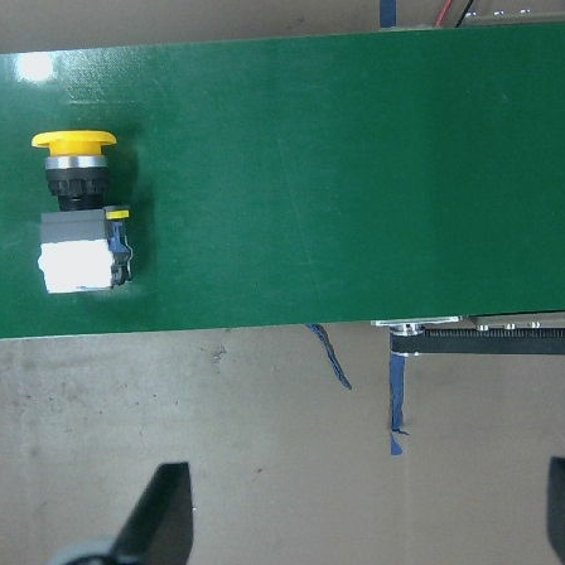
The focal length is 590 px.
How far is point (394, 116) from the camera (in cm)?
30.8
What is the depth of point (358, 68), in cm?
30.5
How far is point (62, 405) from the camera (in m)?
0.392
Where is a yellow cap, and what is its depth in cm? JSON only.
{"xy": [72, 143], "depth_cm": 29.1}
